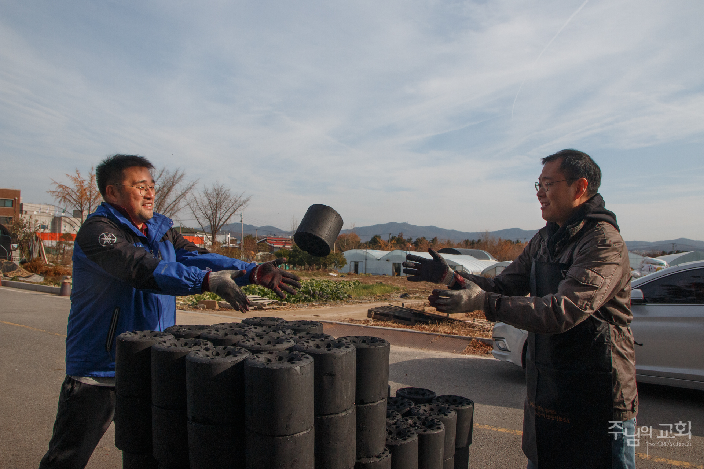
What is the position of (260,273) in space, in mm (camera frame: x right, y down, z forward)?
(-549, 232, 2555)

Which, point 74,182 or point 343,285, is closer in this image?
point 343,285

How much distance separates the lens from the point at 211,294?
47.9ft

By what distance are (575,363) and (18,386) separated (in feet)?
20.2

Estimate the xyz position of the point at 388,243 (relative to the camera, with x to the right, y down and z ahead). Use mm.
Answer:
(5286, 1302, 61688)

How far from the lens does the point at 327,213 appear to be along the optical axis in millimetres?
3494

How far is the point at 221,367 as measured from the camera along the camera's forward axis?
1698mm

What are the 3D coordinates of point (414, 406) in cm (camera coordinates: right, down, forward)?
(40, 111, 276)

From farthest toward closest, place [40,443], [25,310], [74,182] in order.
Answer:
[74,182]
[25,310]
[40,443]

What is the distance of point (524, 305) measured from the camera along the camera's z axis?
198cm

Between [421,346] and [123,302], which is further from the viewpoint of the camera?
[421,346]

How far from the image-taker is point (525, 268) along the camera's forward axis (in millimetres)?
2787

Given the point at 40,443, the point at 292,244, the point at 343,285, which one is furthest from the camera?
the point at 292,244

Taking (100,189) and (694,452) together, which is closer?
(100,189)

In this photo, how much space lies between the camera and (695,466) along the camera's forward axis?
350 centimetres

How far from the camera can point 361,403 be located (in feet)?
6.65

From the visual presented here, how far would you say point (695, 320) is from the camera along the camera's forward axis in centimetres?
481

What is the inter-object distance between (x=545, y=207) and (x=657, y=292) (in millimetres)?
3881

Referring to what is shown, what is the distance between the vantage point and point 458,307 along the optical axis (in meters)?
2.11

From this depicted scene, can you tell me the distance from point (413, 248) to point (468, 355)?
4674cm

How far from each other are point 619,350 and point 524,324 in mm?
548

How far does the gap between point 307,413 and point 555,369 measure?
130 centimetres

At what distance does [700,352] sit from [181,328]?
540cm
